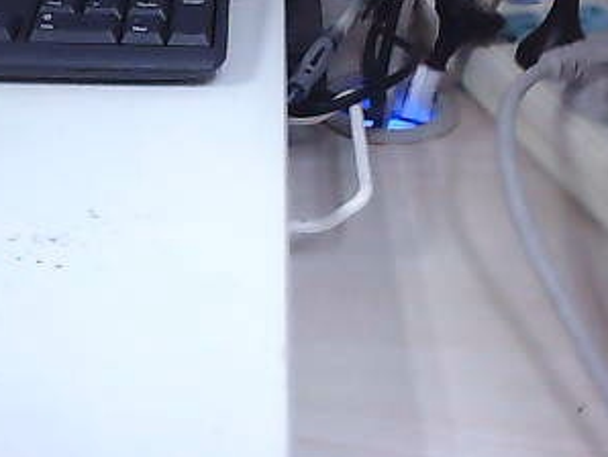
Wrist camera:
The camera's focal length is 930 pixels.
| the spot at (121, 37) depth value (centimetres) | 37.4 |
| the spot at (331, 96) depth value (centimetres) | 44.1 |
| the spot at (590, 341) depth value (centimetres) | 34.0 |
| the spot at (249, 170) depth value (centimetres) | 33.3 |
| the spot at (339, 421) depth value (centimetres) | 31.7 |
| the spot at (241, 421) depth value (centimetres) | 23.9 |
